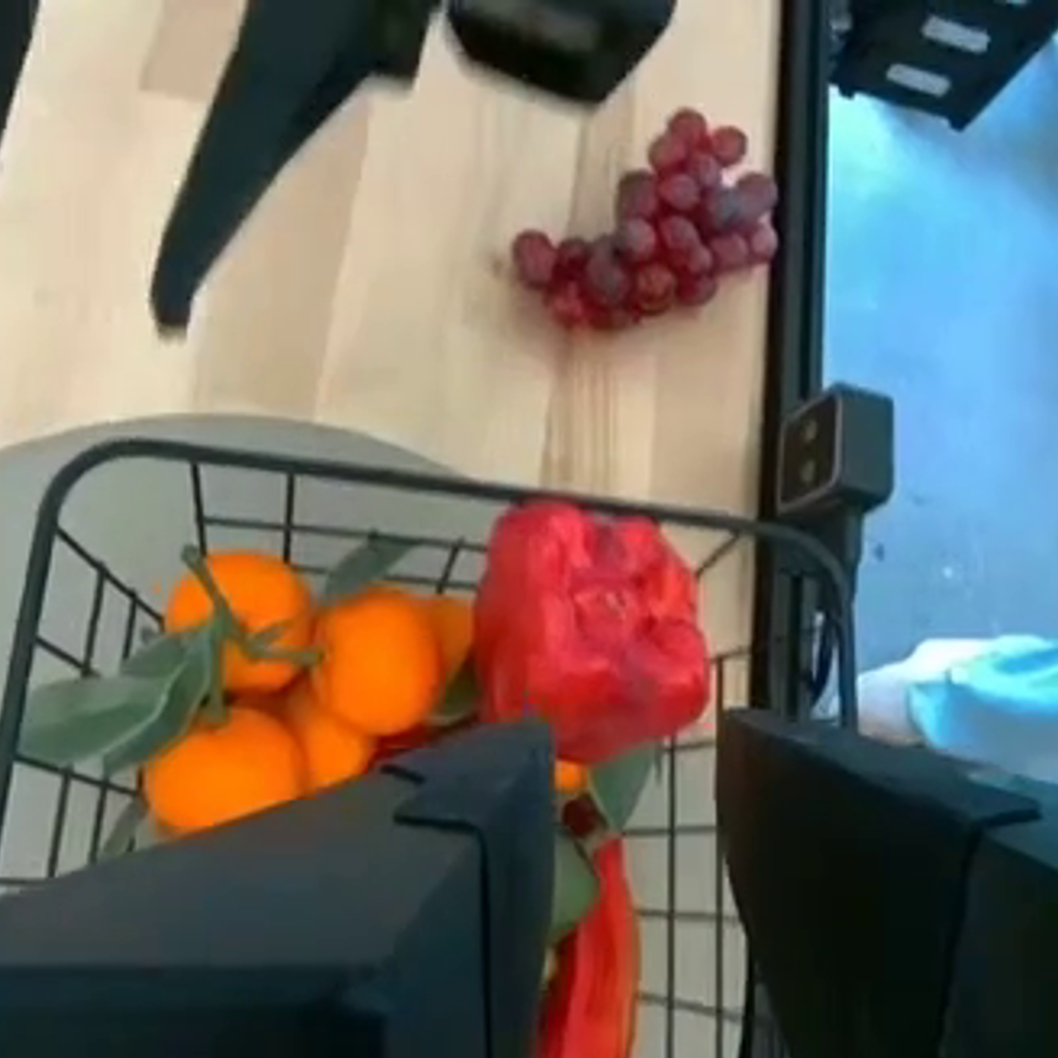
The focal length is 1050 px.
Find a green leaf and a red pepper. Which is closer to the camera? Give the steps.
Green leaf: at (369, 562), depth ≈ 31.0 cm
Red pepper: at (591, 649), depth ≈ 27.5 cm
Depths: 27.5 < 31.0
Closer to the camera: red pepper
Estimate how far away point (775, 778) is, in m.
0.094
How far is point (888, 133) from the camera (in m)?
1.894
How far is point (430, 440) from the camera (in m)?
0.433
